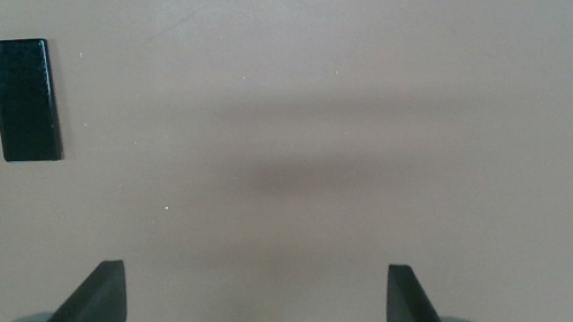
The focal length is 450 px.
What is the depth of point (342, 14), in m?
0.552
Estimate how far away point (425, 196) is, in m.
0.594
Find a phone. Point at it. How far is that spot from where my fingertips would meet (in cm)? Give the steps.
Where the fingertips would meet: at (261, 274), depth ≈ 16.4 cm
Phone: at (20, 61), depth ≈ 56.2 cm
Forward = object depth − fingertip depth = 56.2 − 16.4 = 39.8 cm
Right of the fingertips ≈ -33.3 cm
Down from the fingertips ≈ -12.4 cm
Total distance = √(forward² + right² + down²) = √(39.8² + (-33.3)² + (-12.4)²) = 53.4 cm
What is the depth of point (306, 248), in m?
0.608
